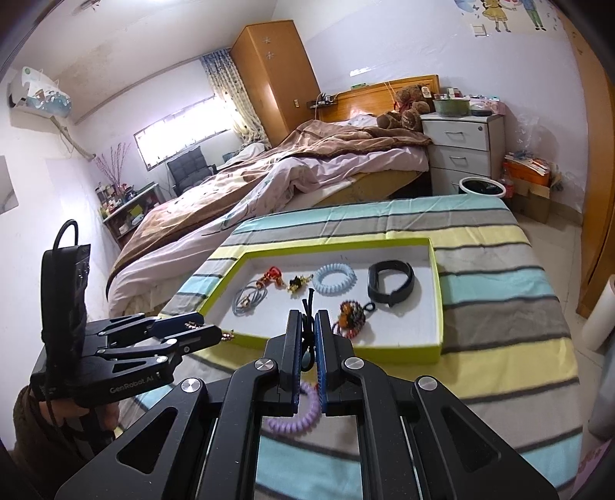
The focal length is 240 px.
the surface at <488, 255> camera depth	0.24 m
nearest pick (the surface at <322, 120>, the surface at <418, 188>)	The surface at <418, 188>
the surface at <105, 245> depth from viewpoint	1.70 m
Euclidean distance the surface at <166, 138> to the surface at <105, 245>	1.47 m
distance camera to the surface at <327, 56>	1.76 m
